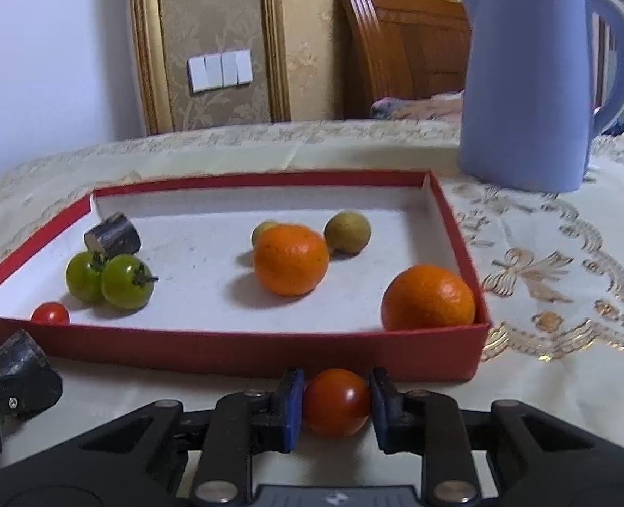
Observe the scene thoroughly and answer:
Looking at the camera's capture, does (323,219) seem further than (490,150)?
No

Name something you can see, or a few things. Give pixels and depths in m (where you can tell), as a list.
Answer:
- red-rimmed tray (261, 354): 0.171 m
- dark cane stub (114, 234): 0.282 m
- small red tomato (51, 314)
- blue kettle (533, 79): 0.327 m

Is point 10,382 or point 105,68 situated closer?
point 10,382

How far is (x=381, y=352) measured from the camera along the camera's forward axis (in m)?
0.162

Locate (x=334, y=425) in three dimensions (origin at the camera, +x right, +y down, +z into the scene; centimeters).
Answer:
(0.7, 5.7, 12.7)

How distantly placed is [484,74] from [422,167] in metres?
0.126

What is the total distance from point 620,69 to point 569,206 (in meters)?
0.190

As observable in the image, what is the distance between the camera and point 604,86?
2.627 m

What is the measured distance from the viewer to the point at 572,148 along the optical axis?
0.347 m

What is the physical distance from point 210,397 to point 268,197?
0.200 metres

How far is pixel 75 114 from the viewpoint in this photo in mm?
892

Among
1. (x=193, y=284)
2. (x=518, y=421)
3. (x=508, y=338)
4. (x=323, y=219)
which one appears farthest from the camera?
(x=323, y=219)

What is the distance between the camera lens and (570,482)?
0.048 metres

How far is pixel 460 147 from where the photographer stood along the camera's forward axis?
432mm

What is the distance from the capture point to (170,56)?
0.904m

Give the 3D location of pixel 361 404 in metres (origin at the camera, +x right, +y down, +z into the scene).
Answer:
(0.016, 0.050, 0.128)

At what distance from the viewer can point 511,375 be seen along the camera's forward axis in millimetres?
170

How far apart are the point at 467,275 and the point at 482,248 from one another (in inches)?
3.39
